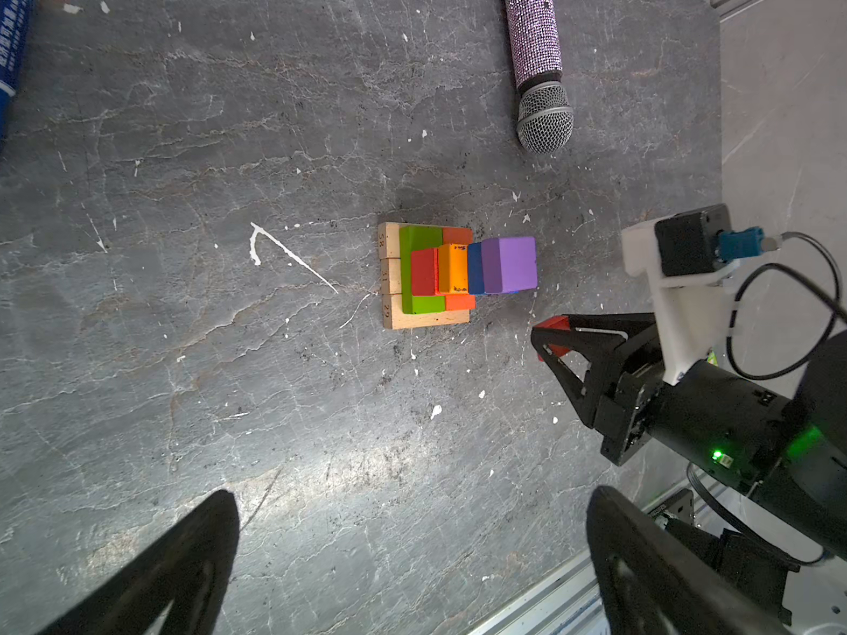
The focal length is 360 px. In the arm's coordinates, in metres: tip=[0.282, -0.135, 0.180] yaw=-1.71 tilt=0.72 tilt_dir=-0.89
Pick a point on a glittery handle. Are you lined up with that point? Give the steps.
Glittery handle: at (531, 48)
Where the gripper would land if lowered vertically: (278, 398)
Error right in the image ≈ 0.201 m
Error up in the image ≈ 0.271 m
Image right, in the arm's axes = (cos(yaw), sin(yaw)) = (cos(-1.71), sin(-1.71)) = (-0.139, -0.990)
Image up, in the arm's axes = (-sin(yaw), cos(yaw)) = (0.990, -0.139)
Move = error right * image right + error up * image up = 0.201 * (-0.139, -0.990) + 0.271 * (0.990, -0.139) = (0.240, -0.237) m
Target = tip + move = (0.282, -0.135) + (0.240, -0.237) = (0.522, -0.372) m
Distance to move = sqrt(0.240^2 + (-0.237)^2) = 0.337 m
Lined up (within 0.02 m)? 0.337 >= 0.02, so no
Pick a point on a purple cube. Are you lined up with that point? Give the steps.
Purple cube: at (510, 254)
Where the gripper would land if lowered vertically: (278, 398)
Error right in the image ≈ 0.106 m
Error up in the image ≈ 0.082 m
Image right, in the arm's axes = (cos(yaw), sin(yaw)) = (cos(-1.71), sin(-1.71)) = (-0.139, -0.990)
Image up, in the arm's axes = (-sin(yaw), cos(yaw)) = (0.990, -0.139)
Move = error right * image right + error up * image up = 0.106 * (-0.139, -0.990) + 0.082 * (0.990, -0.139) = (0.066, -0.116) m
Target = tip + move = (0.282, -0.135) + (0.066, -0.116) = (0.348, -0.251) m
Distance to move = sqrt(0.066^2 + (-0.116)^2) = 0.133 m
Lined up (within 0.02 m)? 0.133 >= 0.02, so no
